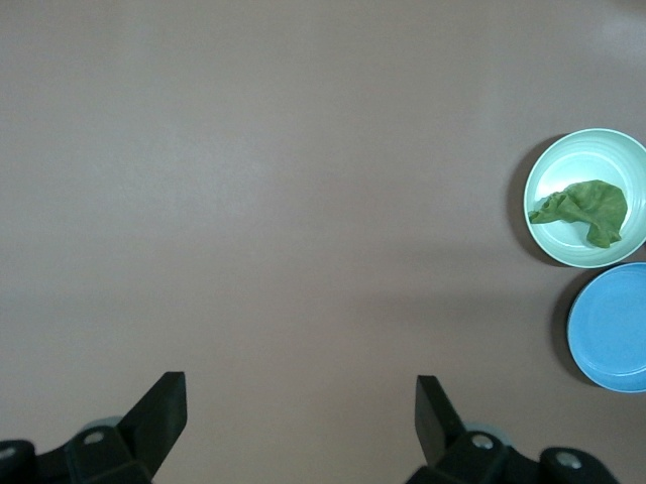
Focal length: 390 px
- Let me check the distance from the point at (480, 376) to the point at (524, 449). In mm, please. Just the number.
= 141
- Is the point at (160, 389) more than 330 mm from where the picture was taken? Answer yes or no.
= No.
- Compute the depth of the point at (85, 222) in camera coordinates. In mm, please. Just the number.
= 576
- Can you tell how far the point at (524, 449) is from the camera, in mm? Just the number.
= 614
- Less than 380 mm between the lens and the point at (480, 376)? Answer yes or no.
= No.
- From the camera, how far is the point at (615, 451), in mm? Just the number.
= 617
